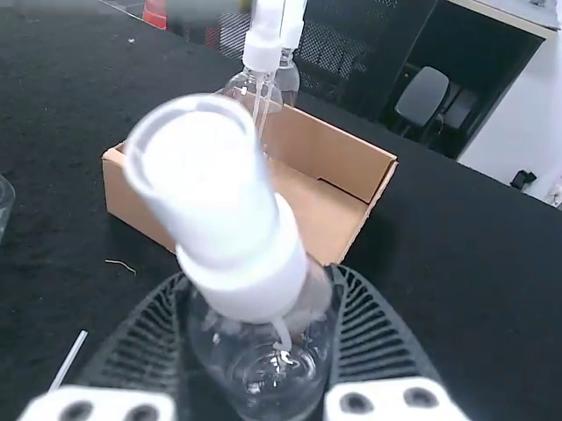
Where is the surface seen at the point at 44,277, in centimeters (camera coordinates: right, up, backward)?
(-13.2, -4.1, -22.8)

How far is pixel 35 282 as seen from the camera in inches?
8.85

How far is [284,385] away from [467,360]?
19.1 centimetres

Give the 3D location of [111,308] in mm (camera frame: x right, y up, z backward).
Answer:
(-92, -57, -223)

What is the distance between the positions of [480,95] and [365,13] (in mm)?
930

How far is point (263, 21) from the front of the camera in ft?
0.743

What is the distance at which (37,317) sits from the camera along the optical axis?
8.35 inches

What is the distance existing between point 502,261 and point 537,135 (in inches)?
47.46

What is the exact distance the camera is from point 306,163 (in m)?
0.342

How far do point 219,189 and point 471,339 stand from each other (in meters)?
0.251

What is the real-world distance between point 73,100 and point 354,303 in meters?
0.330

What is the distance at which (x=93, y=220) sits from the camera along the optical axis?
0.860 ft

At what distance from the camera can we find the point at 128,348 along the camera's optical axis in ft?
0.292

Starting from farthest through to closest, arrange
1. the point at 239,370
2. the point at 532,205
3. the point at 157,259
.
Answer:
the point at 532,205
the point at 157,259
the point at 239,370

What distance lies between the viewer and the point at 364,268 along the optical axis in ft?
0.919

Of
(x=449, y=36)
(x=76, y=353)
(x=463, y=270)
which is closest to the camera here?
(x=76, y=353)

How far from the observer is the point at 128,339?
9.0cm

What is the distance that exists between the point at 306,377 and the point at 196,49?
0.429 metres

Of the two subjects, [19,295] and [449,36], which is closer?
[19,295]

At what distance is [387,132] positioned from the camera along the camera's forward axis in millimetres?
420

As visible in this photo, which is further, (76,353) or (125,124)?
(125,124)

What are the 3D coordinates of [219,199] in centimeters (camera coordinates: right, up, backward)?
(-1.0, 0.1, -6.7)

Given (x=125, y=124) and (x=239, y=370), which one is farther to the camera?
(x=125, y=124)
